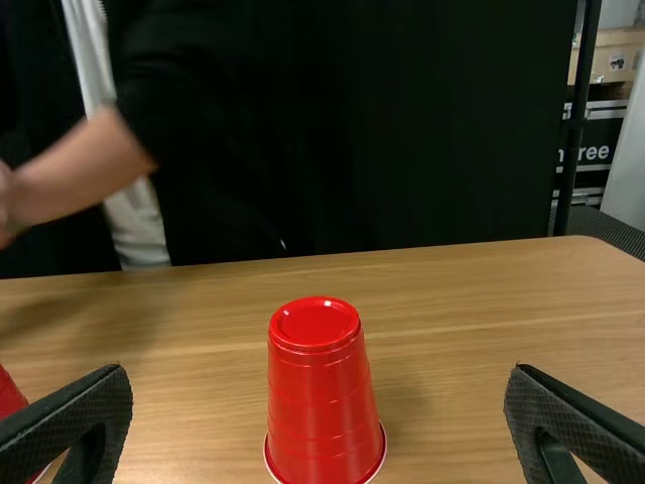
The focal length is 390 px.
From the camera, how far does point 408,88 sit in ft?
2.37

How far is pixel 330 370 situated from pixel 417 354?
0.621 feet

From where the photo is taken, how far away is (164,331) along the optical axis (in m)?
0.47

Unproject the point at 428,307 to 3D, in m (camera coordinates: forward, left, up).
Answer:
(0.479, -0.138, -0.078)

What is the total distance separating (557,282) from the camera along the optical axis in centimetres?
50.7

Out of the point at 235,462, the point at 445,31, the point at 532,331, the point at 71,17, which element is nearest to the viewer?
the point at 235,462

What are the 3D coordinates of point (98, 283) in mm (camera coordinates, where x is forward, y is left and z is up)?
(609, 341, -63)

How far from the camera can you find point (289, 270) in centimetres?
60.3

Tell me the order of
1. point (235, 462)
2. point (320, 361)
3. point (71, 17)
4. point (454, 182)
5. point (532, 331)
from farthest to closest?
point (454, 182), point (71, 17), point (532, 331), point (235, 462), point (320, 361)

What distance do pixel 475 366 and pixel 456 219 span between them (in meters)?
0.50

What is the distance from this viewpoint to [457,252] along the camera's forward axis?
24.27 inches

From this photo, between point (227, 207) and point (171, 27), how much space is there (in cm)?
27.1

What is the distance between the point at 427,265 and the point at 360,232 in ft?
0.80

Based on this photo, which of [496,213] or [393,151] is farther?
[496,213]

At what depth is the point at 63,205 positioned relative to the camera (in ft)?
1.50

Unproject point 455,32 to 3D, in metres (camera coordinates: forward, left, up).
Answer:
(0.696, -0.250, 0.379)

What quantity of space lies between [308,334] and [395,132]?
23.26 inches

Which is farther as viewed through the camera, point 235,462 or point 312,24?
point 312,24

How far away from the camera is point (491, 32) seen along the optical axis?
701mm

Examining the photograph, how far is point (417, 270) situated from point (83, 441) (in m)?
0.53

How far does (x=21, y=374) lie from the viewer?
417mm

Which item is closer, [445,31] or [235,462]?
[235,462]

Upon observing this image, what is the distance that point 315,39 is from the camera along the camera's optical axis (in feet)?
2.16
